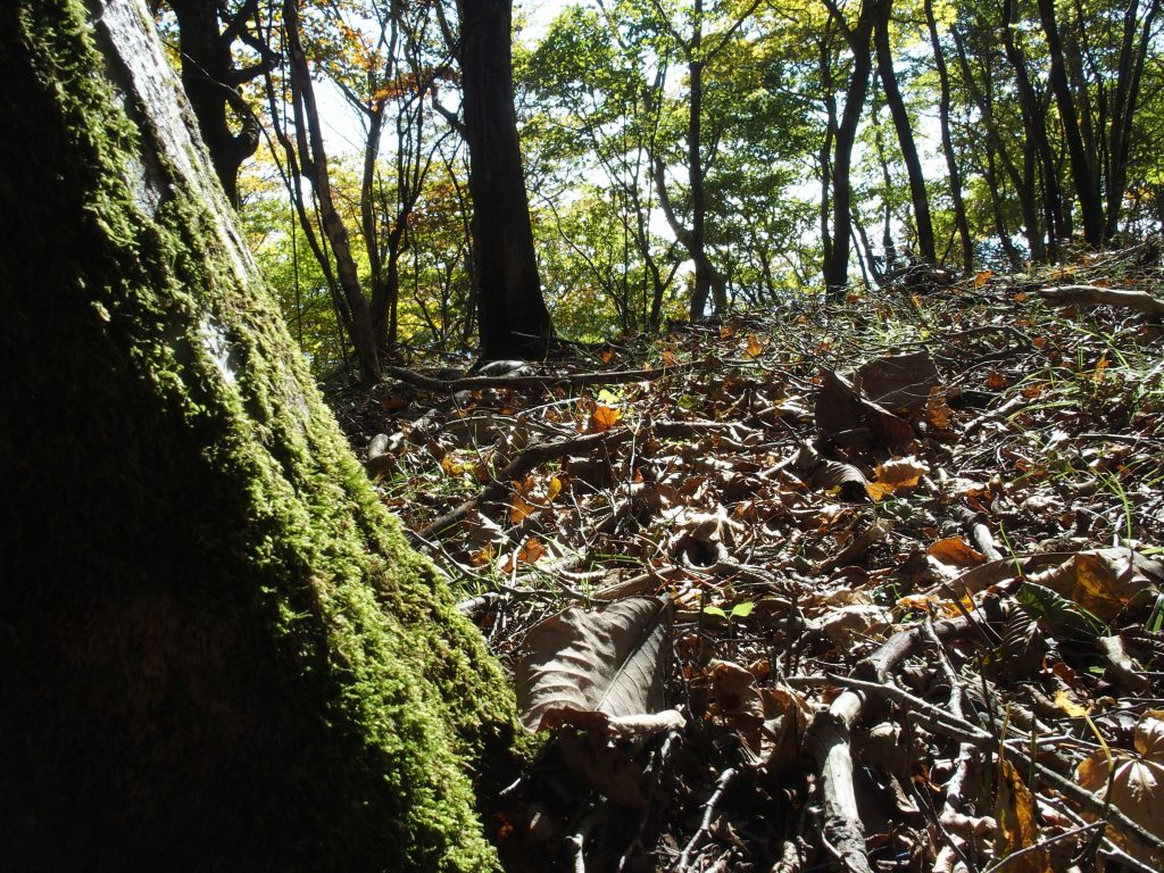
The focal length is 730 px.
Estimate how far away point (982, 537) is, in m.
2.088
